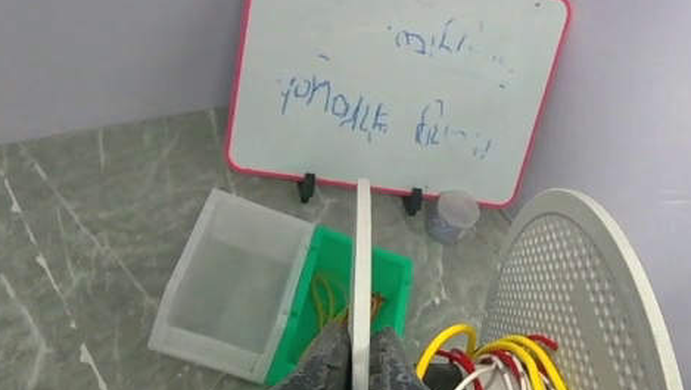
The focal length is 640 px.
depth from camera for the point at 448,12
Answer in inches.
32.3 inches
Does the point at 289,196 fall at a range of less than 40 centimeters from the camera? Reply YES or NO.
NO
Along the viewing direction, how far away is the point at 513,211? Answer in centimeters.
97.4 centimeters
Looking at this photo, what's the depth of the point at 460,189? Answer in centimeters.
90.3 centimeters
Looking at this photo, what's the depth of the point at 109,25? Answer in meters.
0.735 meters
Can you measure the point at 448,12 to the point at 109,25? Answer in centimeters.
40.0 centimeters
